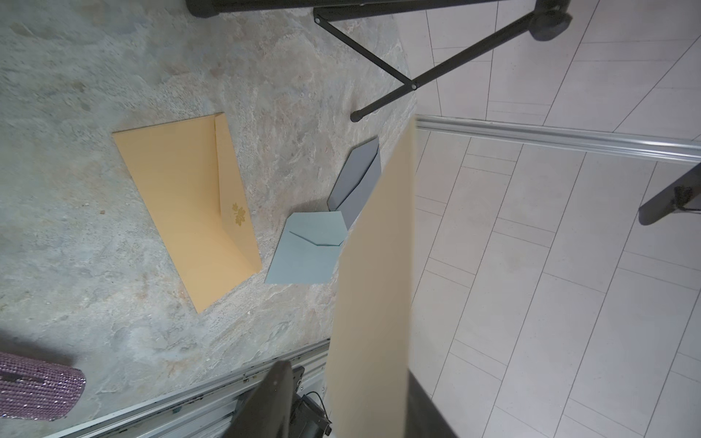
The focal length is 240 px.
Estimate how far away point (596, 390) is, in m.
0.533
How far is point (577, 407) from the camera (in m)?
0.543
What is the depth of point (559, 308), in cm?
58.1
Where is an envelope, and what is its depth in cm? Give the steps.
Position in the image: (315, 233)
Edge pixels: (297, 283), (322, 212)
Apparent size = sqrt((322 - 297)^2 + (283 - 212)^2) = 75 px
True size: about 14.7 cm
Distance from the camera = focal length * true size / apparent size = 240 * 14.7 / 75 = 47.0 cm
